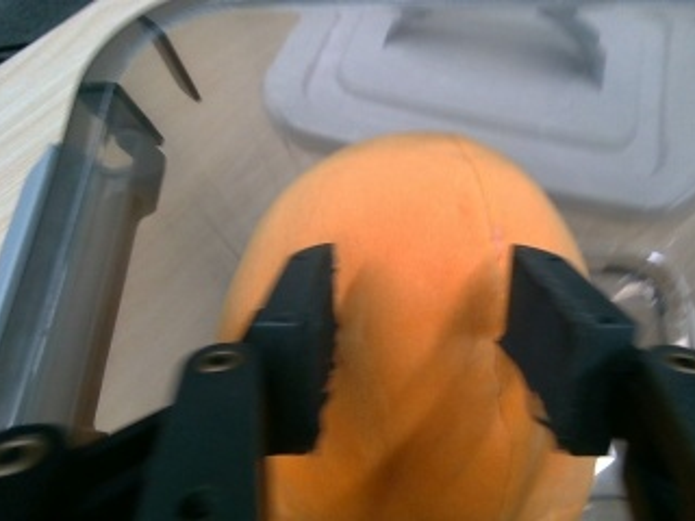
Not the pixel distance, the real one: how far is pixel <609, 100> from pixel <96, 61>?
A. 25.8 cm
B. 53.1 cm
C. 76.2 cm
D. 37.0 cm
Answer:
A.
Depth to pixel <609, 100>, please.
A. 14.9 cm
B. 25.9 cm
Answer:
B.
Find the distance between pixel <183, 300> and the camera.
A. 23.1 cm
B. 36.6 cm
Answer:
A.
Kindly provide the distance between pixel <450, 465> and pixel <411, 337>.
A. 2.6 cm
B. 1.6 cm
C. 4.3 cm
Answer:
A.
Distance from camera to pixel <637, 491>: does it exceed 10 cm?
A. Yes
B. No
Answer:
B.
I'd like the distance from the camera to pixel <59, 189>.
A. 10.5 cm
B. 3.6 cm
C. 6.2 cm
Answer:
A.
